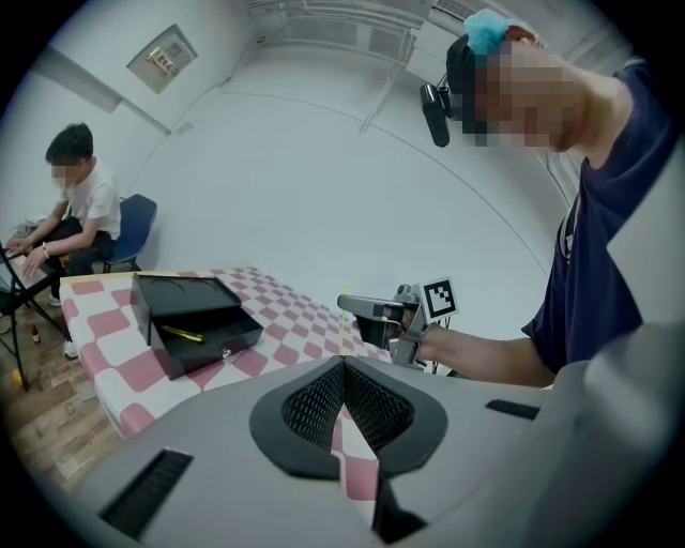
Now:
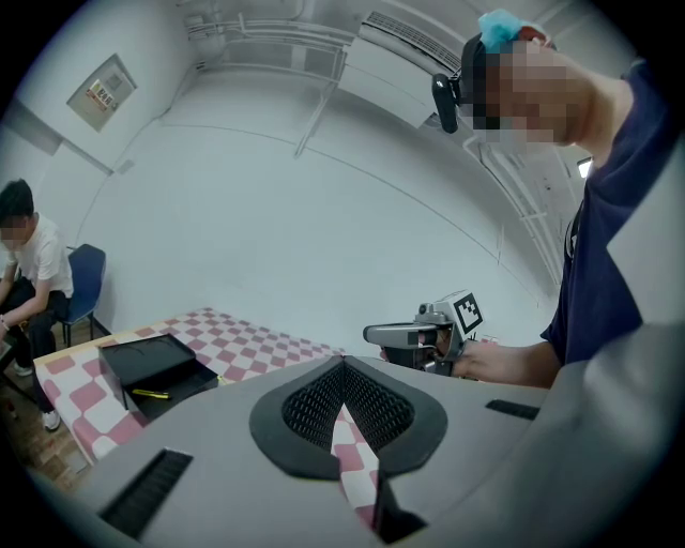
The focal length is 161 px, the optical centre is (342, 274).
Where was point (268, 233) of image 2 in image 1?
[324, 204]
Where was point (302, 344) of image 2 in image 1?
[340, 319]
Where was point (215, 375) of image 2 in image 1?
[259, 326]
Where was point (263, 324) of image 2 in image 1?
[305, 293]
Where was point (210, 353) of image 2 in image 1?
[253, 307]
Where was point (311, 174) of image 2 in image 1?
[375, 151]
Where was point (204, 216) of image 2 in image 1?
[262, 180]
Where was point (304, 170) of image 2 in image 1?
[367, 146]
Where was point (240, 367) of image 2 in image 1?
[282, 326]
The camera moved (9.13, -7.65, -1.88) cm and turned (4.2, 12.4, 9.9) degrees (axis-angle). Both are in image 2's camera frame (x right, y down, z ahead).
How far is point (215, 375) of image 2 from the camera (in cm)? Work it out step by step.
Same point in image 1: (259, 326)
Lens distortion: too large to triangulate
Estimated depth: about 34.0 cm
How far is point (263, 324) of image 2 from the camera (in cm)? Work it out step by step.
Same point in image 1: (305, 293)
Lens distortion: small
With the camera's turn undone = (305, 293) rotated by (-4.2, -12.4, -9.9) degrees = (271, 317)
Parallax in x = 271 - 263 = 8 px, too small to triangulate
Estimated depth: about 98.9 cm
